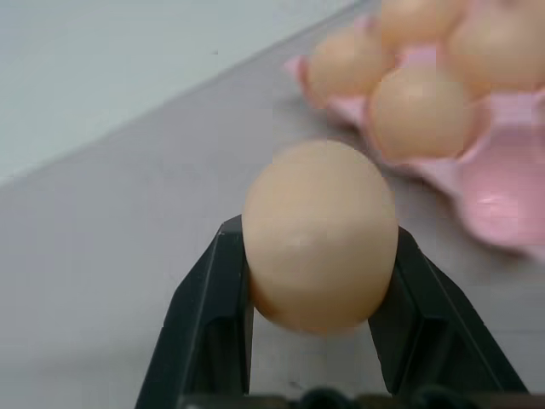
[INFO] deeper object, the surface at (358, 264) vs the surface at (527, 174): the surface at (527, 174)
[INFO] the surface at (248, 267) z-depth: 7.3 cm
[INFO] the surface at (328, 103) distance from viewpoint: 15.2 cm
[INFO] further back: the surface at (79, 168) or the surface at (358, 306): the surface at (79, 168)
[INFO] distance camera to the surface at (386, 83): 12.6 cm
